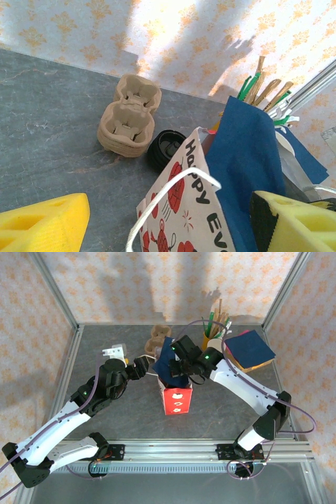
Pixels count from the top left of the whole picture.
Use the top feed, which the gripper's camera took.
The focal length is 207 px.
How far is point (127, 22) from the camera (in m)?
0.523
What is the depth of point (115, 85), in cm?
58.9
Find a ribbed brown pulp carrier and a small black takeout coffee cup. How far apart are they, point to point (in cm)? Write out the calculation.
Ribbed brown pulp carrier: at (129, 123), depth: about 46.2 cm
Small black takeout coffee cup: at (166, 150), depth: about 45.2 cm
Offset across the image: about 10.3 cm
Depth offset = 46.2 - 45.2 = 1.0 cm
Distance = sqrt(offset across the image^2 + depth offset^2) = sqrt(10.3^2 + 1.0^2) = 10.3 cm
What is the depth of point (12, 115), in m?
0.411
